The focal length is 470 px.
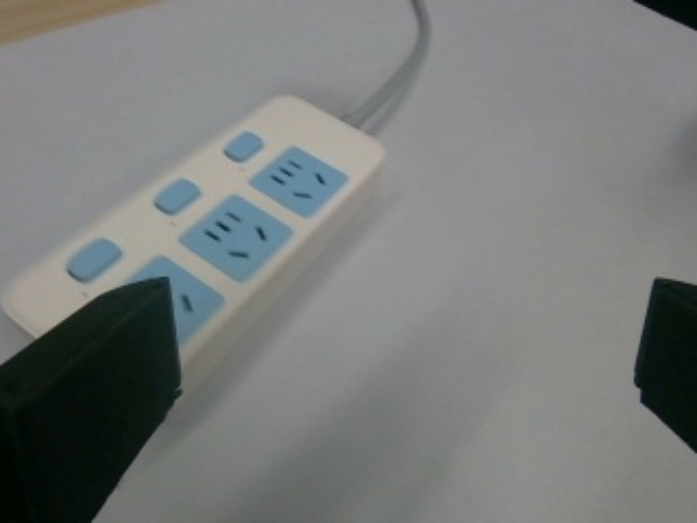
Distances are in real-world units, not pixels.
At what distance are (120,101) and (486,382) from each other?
25.2 cm

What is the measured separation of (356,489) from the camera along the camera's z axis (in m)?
0.175

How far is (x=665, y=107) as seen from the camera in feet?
1.160

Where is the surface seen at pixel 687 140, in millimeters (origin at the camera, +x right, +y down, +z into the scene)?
(246, -88, 332)

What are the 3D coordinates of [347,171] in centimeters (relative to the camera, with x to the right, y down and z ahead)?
(0.0, -4.3, 22.7)

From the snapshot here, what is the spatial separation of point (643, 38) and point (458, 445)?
42.2 centimetres

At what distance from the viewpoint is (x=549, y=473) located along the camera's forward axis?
186 mm

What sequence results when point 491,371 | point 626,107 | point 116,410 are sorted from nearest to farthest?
1. point 116,410
2. point 491,371
3. point 626,107

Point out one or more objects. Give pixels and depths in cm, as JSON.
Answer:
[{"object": "power strip", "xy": [218, 229], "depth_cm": 19.6}]

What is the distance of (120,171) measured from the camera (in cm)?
24.7

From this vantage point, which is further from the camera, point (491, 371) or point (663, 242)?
point (663, 242)

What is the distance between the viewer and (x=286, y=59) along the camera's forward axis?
1.059ft

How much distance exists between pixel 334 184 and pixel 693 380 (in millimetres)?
168

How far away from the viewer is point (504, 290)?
23.5 centimetres

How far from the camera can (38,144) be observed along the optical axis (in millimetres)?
250

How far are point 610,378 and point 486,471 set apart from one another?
0.079m

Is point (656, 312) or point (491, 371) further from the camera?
point (491, 371)

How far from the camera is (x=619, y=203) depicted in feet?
0.933
